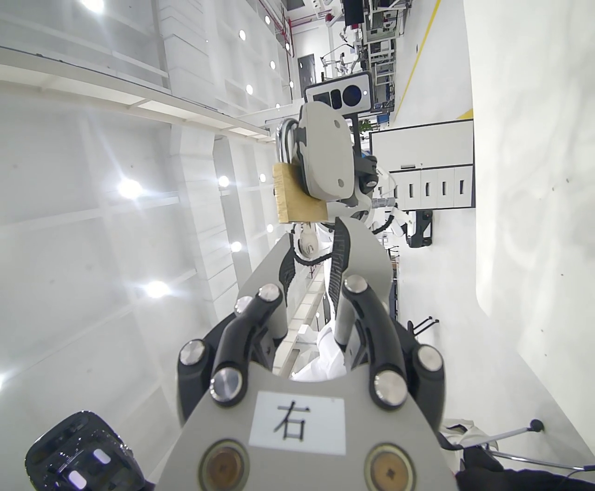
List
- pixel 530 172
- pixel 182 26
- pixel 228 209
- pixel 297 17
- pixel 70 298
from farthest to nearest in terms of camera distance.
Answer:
pixel 297 17
pixel 228 209
pixel 182 26
pixel 70 298
pixel 530 172

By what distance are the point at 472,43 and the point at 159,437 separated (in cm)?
502.2

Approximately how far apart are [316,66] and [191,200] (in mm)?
5077

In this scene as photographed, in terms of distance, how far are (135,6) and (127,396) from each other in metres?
5.258

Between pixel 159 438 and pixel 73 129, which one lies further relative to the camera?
pixel 159 438

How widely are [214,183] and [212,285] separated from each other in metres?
1.814

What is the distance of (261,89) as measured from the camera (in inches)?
196.64

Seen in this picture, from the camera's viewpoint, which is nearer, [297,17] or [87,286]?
[87,286]

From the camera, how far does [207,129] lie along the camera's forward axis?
3.627 metres

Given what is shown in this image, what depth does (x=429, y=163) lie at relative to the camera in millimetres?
1727

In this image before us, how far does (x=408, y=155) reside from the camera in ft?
5.772

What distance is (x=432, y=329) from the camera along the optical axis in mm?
3736

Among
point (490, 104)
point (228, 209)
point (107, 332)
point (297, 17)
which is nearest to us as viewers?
point (490, 104)

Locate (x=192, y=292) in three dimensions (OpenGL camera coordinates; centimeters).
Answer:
(-189.8, -98.0, -362.6)

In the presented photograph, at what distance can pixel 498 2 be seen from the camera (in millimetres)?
262

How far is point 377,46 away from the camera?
4.804 metres

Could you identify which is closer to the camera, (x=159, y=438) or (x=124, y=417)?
(x=124, y=417)

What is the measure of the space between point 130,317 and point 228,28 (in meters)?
5.007

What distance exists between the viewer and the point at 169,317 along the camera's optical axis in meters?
3.253

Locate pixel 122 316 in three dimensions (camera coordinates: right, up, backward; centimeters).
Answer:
(-240.0, -108.1, -268.7)

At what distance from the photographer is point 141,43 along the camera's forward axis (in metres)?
2.747

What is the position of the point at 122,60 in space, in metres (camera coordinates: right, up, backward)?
(-2.373, 2.223, -2.553)

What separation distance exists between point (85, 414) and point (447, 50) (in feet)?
12.191
